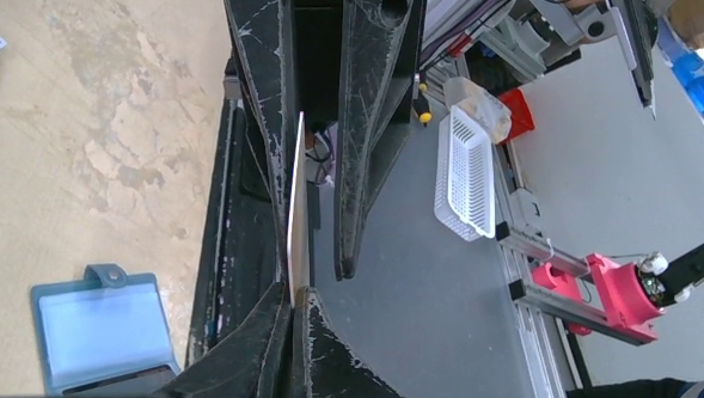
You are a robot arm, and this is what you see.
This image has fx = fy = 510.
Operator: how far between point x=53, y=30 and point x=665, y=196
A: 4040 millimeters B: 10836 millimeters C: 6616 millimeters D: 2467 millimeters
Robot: D: 2467 millimeters
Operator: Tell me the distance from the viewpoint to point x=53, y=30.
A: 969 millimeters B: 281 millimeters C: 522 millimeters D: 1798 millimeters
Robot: C: 522 millimeters
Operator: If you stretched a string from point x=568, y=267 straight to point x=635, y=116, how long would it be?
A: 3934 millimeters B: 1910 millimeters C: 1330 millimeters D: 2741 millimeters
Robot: B: 1910 millimeters
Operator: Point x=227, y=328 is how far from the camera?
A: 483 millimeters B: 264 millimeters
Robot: A: 483 millimeters
